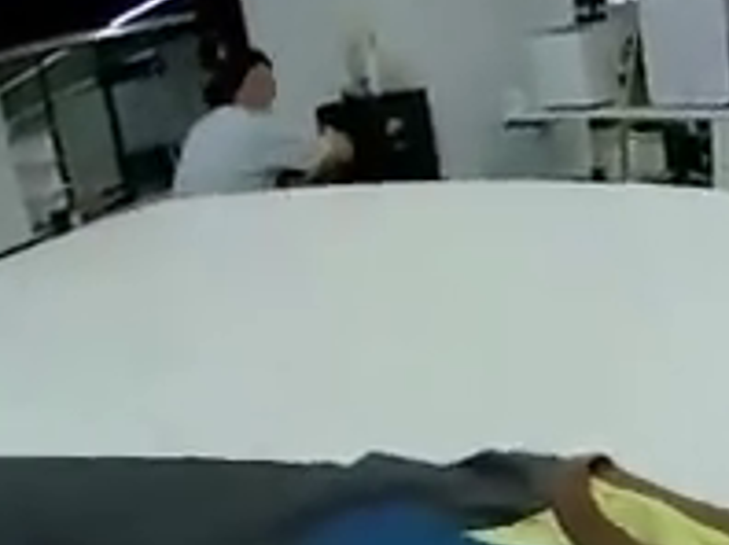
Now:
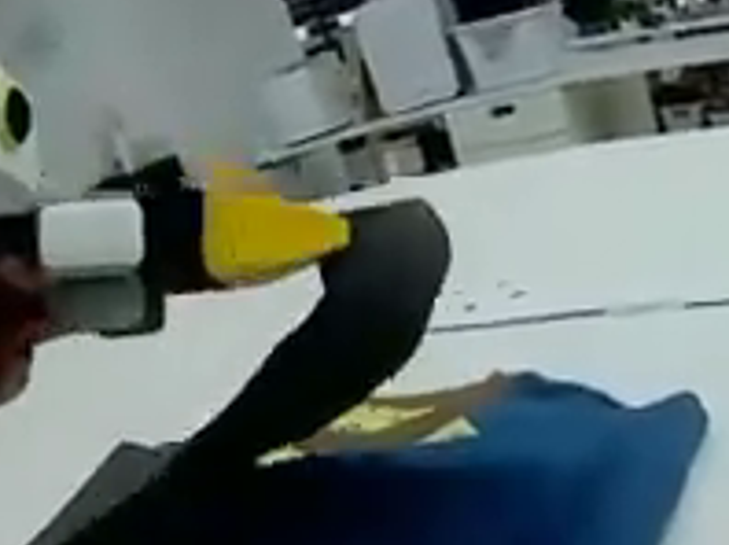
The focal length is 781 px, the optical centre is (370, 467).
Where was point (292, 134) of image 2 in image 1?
[550, 98]
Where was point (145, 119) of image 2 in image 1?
[400, 45]
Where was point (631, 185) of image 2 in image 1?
out of view
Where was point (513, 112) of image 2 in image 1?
out of view
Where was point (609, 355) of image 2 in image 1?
out of view
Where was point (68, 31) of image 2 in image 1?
out of view
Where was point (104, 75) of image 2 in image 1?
out of view
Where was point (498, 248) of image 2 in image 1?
out of view
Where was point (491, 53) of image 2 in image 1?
out of view
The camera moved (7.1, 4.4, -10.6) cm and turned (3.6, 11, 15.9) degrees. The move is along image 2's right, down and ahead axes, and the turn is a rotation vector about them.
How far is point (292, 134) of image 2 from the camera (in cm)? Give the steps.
Match in image 1: (550, 98)
Lens distortion: too large to triangulate
Depth ≈ 255.2 cm
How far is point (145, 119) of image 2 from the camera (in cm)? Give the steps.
Match in image 1: (400, 45)
Lens distortion: too large to triangulate
Depth ≈ 258.6 cm
